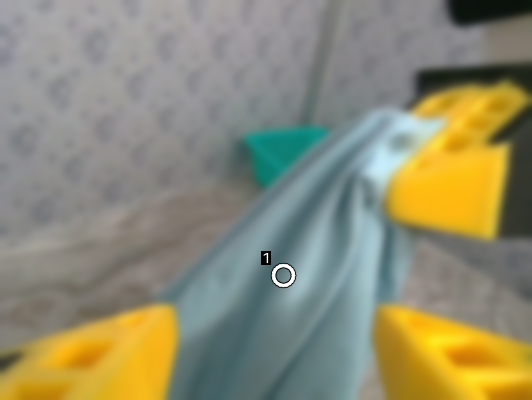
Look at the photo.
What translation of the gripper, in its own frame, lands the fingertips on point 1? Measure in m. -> 0.00 metres to the right / 0.00 metres up / 0.02 metres forward.
